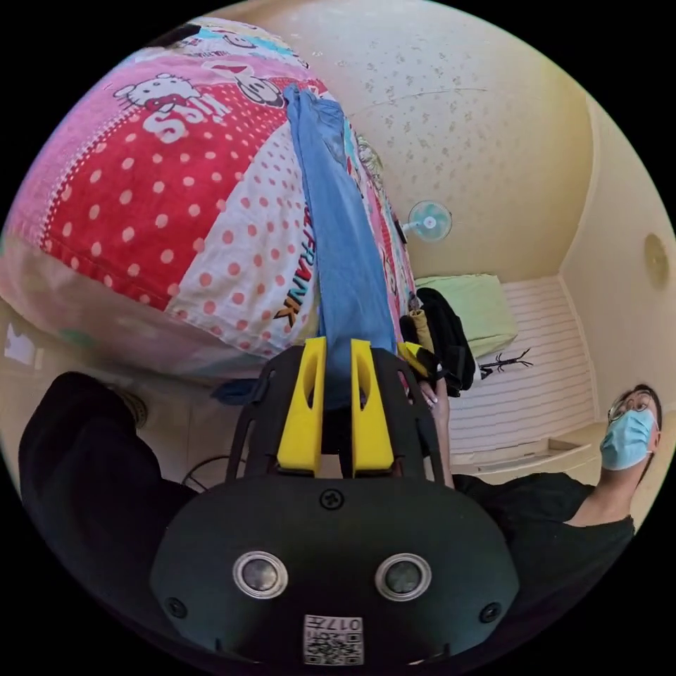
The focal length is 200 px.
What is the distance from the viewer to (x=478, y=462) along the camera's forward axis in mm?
1667

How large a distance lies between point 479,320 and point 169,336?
2392mm

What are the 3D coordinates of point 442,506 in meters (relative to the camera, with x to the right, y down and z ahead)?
(0.030, 0.047, 0.043)

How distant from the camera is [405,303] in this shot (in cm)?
82.4

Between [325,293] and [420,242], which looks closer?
[325,293]

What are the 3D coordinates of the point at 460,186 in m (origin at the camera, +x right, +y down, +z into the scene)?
(0.948, -1.274, 1.113)

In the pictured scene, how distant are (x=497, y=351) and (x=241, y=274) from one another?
2.58m

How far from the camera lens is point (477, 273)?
1997 millimetres

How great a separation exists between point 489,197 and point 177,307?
6.864ft

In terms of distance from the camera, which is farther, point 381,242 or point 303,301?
point 381,242

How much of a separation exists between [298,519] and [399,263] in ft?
3.37

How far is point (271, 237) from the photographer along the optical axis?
13.1 centimetres

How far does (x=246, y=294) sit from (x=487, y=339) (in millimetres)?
2323

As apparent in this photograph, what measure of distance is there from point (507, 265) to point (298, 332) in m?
2.74

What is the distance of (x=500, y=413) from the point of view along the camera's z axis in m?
1.79

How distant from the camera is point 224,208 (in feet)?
0.30

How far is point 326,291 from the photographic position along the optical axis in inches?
7.54

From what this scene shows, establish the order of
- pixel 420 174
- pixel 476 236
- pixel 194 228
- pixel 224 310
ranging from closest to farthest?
pixel 194 228, pixel 224 310, pixel 420 174, pixel 476 236

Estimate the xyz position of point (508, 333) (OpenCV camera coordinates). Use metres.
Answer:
(1.794, -0.139, 1.705)

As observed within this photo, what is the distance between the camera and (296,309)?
167mm

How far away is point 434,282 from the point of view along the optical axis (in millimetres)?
2134

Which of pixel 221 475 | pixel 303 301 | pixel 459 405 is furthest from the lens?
pixel 459 405
